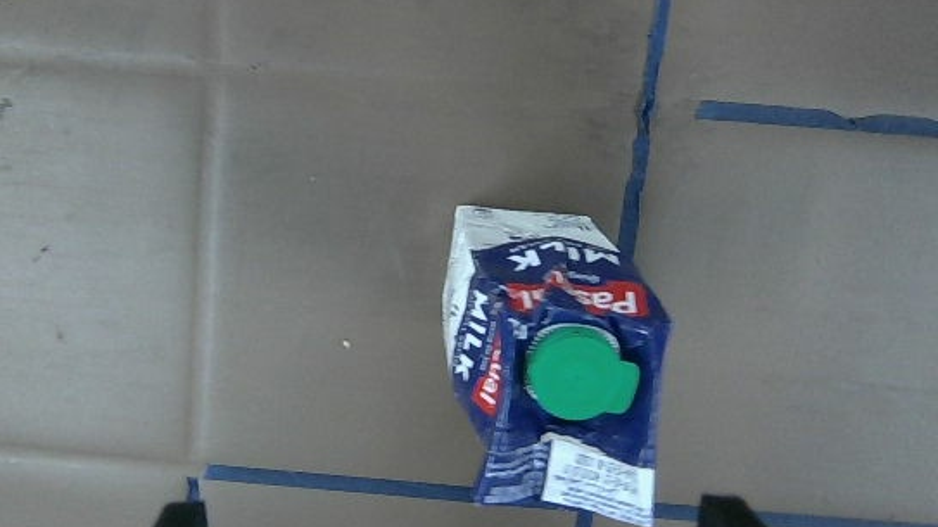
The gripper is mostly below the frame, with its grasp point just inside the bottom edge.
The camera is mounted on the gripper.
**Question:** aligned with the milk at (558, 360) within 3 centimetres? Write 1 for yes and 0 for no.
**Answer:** 0

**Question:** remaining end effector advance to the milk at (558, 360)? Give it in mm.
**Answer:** About 112 millimetres

